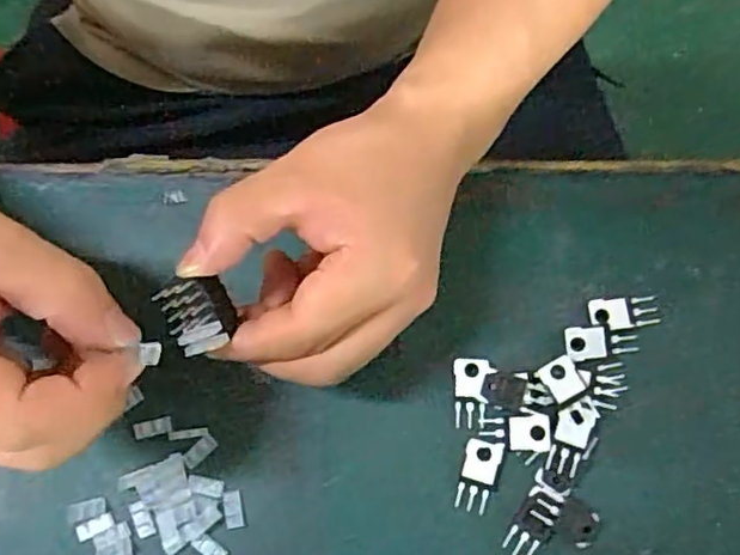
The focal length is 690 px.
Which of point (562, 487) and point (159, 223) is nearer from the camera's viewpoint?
point (562, 487)

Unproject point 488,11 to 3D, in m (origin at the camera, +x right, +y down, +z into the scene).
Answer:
(0.051, -0.113, 0.295)

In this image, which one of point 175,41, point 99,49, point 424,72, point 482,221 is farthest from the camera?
point 99,49

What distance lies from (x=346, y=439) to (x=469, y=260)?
0.329ft

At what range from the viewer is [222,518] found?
0.306m

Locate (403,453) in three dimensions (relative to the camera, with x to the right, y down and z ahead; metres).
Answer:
(0.015, 0.079, 0.312)

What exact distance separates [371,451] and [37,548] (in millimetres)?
154

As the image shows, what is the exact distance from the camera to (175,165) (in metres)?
0.345

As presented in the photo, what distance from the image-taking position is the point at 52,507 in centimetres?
31.2

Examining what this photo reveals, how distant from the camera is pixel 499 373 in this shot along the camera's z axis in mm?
311

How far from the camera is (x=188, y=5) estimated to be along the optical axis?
359 mm

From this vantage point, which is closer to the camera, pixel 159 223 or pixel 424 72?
pixel 424 72

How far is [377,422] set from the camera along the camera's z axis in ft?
1.033

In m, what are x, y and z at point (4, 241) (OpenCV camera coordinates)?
(-0.125, -0.012, 0.237)

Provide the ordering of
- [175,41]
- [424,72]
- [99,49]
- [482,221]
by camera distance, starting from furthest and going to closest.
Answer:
[99,49] → [175,41] → [482,221] → [424,72]

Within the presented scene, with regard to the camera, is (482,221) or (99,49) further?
(99,49)

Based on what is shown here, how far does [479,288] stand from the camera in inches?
12.60

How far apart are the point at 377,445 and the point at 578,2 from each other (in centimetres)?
21.6

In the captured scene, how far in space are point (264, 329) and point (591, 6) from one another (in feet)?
0.676

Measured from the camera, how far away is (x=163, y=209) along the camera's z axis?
338mm

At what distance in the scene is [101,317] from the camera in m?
0.243

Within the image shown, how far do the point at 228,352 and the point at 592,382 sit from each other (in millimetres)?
158

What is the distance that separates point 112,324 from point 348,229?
90mm
